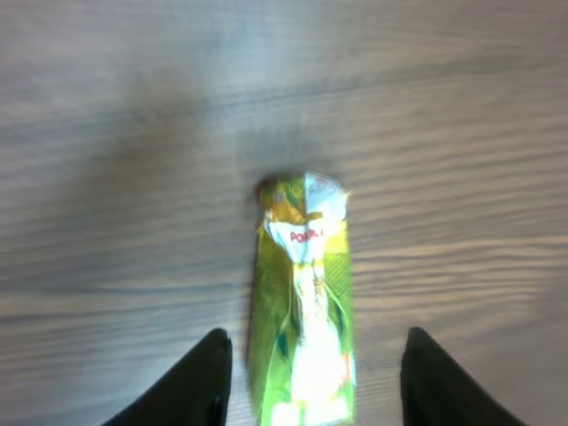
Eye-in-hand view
**How far would the fingers have to move in a straight line to touch the green packet located at x=302, y=370?**
Approximately 3.9 inches.

